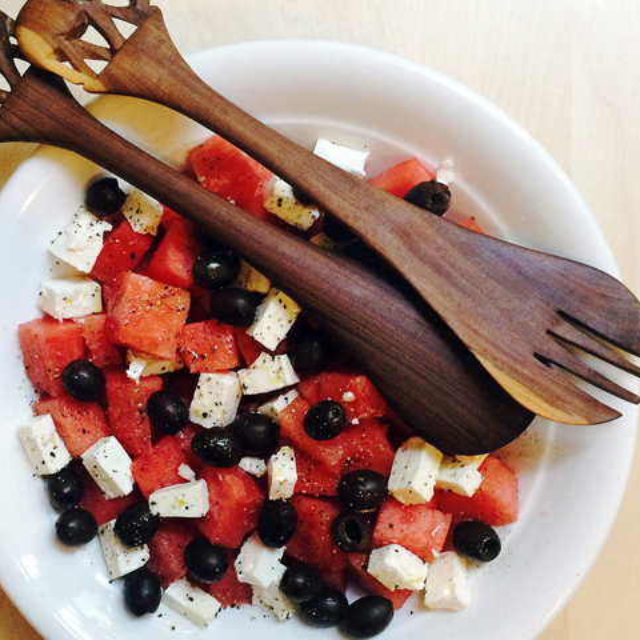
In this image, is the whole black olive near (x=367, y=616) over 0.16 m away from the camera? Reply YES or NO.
YES
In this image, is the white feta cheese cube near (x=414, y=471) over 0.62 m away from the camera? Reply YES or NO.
NO
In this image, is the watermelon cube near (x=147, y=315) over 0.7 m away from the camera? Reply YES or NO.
NO
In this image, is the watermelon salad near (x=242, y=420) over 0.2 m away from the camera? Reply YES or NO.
YES
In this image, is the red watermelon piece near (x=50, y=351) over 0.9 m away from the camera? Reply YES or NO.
NO
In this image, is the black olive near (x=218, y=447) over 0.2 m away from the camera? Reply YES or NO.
YES
